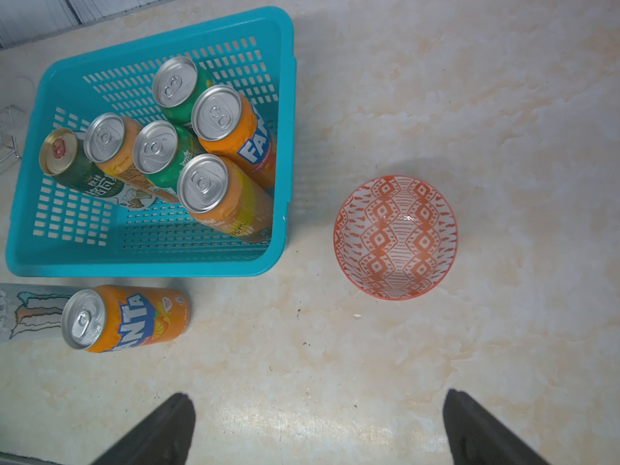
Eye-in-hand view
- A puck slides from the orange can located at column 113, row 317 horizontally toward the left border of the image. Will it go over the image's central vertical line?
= no
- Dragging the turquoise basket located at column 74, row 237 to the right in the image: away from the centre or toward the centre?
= toward the centre
